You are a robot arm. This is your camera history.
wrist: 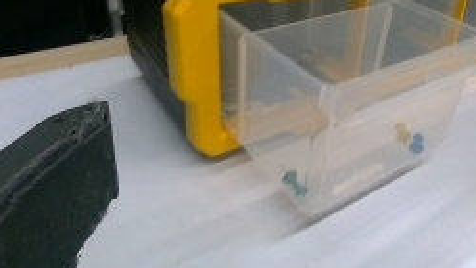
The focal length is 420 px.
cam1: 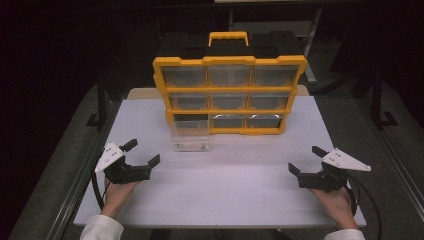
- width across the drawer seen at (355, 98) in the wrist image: 13.7 centimeters
